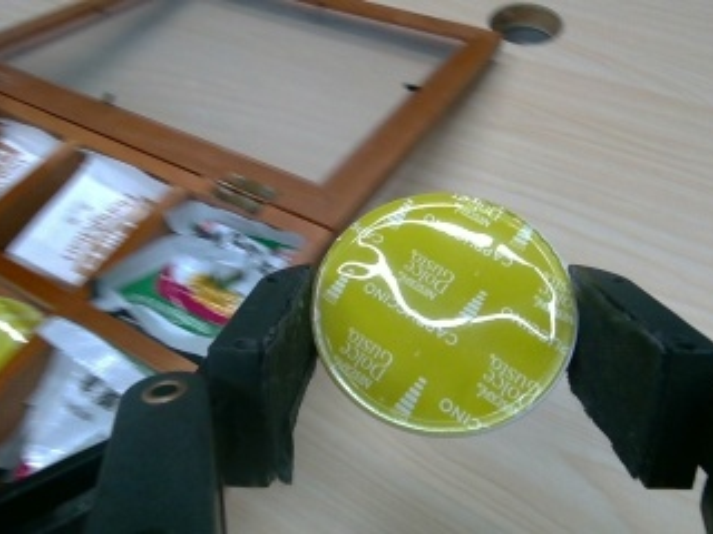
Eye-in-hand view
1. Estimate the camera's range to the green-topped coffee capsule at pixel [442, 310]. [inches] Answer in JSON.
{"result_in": 3.4}
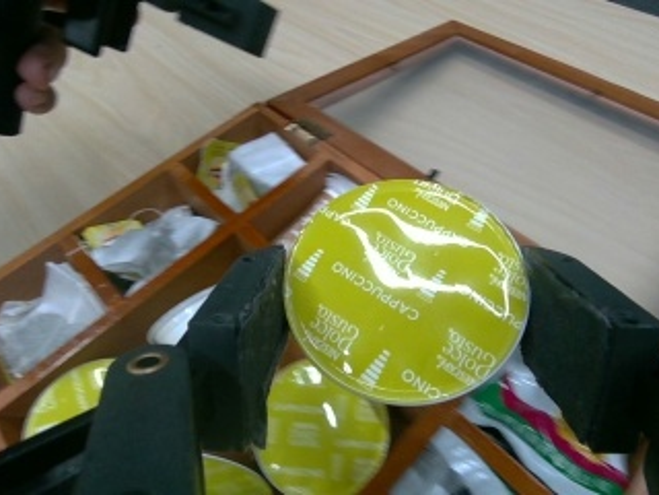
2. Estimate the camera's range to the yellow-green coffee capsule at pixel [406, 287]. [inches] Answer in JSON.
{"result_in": 3.5}
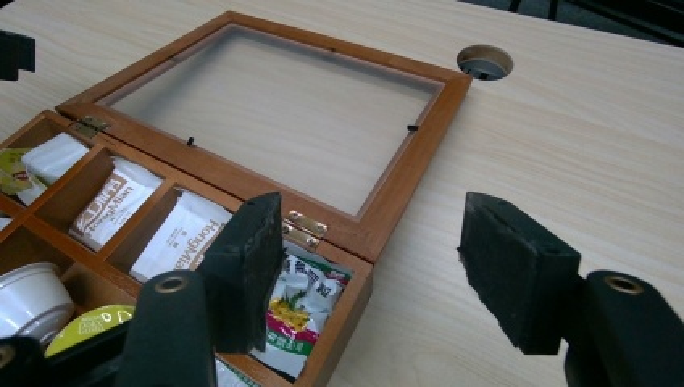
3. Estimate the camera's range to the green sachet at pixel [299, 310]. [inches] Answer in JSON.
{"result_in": 6.7}
